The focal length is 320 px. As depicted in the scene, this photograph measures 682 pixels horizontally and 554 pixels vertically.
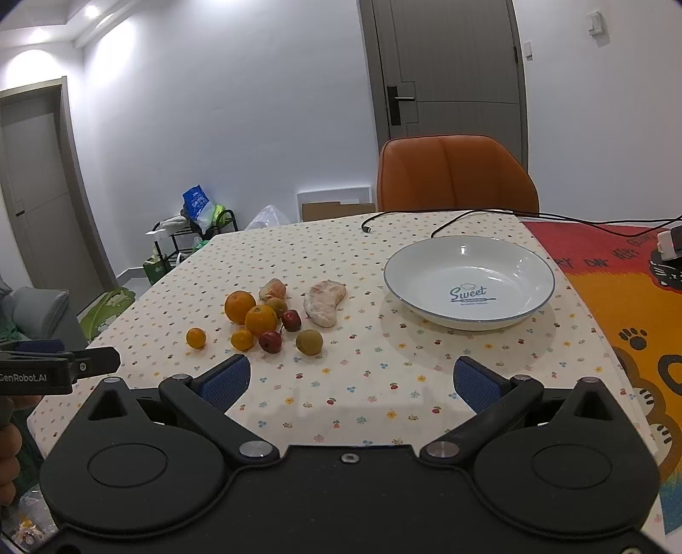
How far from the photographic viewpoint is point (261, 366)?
0.31 m

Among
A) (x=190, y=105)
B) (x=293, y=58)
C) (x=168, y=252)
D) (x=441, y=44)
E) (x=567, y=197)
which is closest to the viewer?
(x=567, y=197)

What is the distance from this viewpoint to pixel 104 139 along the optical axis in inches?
71.21

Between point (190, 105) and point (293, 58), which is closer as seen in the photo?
point (293, 58)

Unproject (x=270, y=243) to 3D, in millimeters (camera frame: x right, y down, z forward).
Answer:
(-160, -76, 617)

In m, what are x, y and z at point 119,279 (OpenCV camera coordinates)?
(-2.074, -0.023, 2.316)

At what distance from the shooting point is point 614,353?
0.762 feet

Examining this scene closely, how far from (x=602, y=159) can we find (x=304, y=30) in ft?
5.32

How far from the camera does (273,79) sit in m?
1.54

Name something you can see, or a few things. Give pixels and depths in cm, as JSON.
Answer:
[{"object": "bench", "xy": [384, 384], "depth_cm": 27.1}]

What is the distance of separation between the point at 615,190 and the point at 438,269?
90.7cm

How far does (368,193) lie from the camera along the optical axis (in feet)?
5.87

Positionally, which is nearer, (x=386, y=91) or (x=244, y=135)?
(x=386, y=91)

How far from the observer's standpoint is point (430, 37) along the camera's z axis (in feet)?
4.29

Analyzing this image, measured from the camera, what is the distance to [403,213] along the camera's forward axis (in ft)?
2.19

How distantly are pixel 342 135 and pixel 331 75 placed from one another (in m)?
0.36

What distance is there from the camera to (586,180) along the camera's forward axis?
3.151ft

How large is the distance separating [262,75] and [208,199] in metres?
0.88
